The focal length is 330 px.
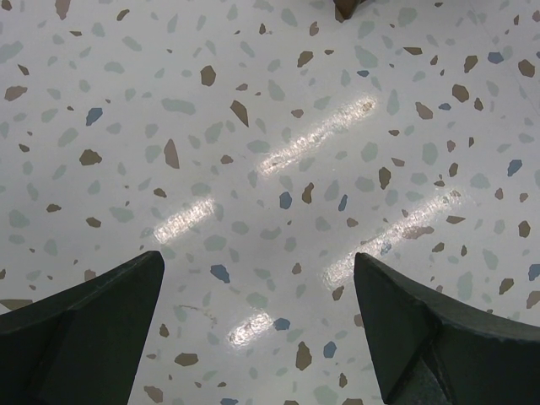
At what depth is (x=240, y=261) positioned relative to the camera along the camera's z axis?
0.30 meters

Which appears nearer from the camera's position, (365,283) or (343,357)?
(365,283)

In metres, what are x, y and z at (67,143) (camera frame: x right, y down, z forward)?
(-0.189, -0.057, 0.296)

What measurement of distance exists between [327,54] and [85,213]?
0.27 m

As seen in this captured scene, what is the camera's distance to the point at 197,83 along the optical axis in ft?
0.99

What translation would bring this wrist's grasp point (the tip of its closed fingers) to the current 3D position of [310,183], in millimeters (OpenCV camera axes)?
(41, -45, 158)

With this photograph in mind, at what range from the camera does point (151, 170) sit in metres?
0.30

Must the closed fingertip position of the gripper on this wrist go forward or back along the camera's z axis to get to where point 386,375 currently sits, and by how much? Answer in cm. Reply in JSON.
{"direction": "back", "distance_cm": 4.0}

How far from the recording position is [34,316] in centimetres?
7.7

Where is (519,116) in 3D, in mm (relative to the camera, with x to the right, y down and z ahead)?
(237, -87, 316)

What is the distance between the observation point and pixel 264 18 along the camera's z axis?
30.5 cm

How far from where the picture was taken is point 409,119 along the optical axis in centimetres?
31.1

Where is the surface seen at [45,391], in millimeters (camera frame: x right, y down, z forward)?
(-51, 41, 72)

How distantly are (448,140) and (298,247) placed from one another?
0.18 metres

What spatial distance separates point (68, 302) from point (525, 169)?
0.38 m

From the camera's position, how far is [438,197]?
31.2 centimetres

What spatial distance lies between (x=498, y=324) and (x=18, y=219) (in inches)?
14.12

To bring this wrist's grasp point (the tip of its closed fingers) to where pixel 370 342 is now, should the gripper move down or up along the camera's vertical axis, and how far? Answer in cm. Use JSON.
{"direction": "down", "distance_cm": 2.8}

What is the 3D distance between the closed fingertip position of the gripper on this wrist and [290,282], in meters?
0.17

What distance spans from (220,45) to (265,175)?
12.7cm

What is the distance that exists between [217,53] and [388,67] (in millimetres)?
162

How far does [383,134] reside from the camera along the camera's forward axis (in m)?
0.31

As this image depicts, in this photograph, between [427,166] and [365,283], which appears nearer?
[365,283]

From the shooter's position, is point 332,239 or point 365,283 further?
point 332,239

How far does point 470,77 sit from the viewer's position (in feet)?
1.03
